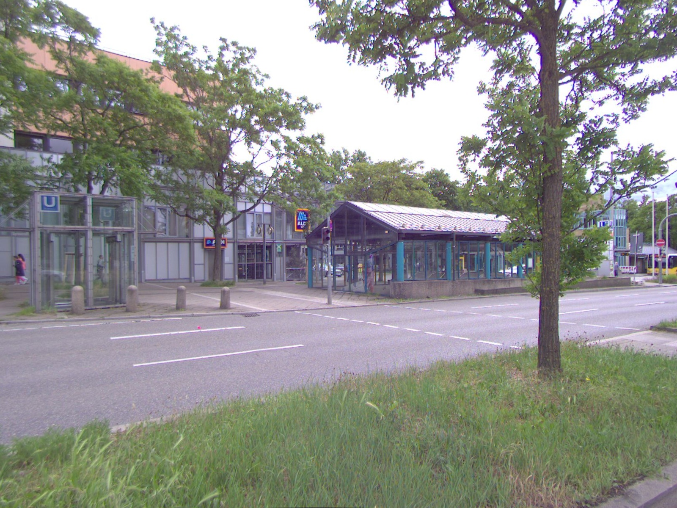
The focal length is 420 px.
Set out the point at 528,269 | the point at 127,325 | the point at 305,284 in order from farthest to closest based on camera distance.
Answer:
the point at 305,284 > the point at 127,325 > the point at 528,269

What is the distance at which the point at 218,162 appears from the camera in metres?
25.8

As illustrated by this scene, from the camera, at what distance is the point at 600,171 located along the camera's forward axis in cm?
498

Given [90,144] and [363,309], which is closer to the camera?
[363,309]

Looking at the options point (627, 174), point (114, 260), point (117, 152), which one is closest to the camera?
point (627, 174)

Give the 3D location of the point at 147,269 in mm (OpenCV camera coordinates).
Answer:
(-12775, 974, 27218)

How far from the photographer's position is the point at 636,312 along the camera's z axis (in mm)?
12397

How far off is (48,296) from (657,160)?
14976 mm

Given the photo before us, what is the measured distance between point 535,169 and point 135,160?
17.4m

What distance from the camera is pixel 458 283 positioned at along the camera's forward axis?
2157 cm

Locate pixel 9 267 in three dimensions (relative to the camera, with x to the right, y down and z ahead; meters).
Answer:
(-18.44, 0.71, 22.57)

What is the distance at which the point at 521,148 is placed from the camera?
14.1 feet

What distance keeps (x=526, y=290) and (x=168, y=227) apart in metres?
27.5

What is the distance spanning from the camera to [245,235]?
1251 inches

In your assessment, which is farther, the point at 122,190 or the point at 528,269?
the point at 122,190

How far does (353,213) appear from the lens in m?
23.3

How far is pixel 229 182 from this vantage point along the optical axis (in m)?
25.7

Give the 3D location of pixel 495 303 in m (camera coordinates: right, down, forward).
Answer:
(5.79, 1.76, 15.69)

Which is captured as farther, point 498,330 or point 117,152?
point 117,152

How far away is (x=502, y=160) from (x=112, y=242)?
1336cm

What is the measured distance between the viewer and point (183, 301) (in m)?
14.5

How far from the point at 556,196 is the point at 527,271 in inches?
33.8

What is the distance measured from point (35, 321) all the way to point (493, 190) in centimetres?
1151
